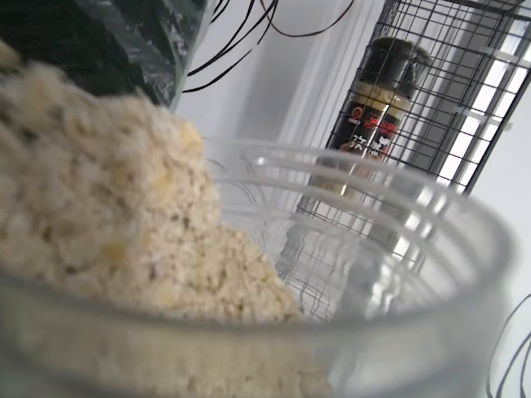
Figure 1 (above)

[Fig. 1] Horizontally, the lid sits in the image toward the right.
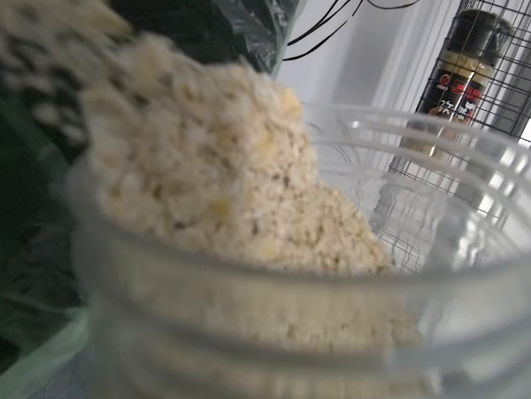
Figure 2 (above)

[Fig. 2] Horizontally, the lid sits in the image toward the right.
